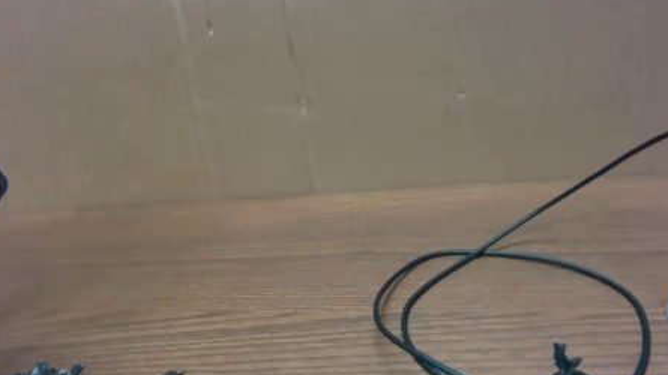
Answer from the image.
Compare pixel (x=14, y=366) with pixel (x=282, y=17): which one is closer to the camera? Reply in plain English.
It's pixel (x=14, y=366).
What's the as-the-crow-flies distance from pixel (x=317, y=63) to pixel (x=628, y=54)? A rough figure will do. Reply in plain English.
I get 341 mm.
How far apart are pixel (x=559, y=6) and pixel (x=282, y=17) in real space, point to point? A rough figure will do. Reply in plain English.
They're about 303 mm apart.
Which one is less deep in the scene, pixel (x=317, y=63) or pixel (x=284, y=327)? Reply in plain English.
Pixel (x=284, y=327), it seems.
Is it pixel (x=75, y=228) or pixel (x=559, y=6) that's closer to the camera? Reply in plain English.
Pixel (x=559, y=6) sits closer.
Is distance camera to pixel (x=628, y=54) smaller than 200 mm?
No
